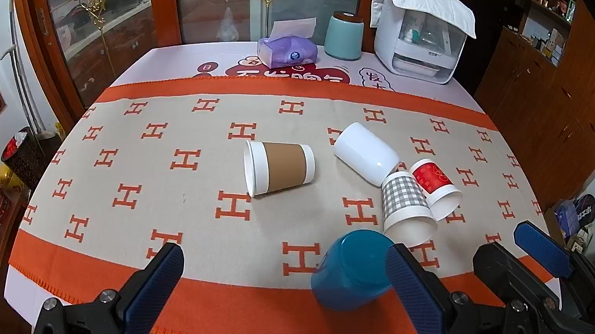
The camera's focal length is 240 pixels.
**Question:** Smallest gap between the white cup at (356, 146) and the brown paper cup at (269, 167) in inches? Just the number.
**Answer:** 2.0

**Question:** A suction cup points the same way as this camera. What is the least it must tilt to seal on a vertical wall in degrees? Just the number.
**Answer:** 49

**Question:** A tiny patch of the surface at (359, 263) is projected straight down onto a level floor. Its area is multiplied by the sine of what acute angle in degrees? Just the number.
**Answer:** 86

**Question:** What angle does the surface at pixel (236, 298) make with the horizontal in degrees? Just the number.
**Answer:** 0

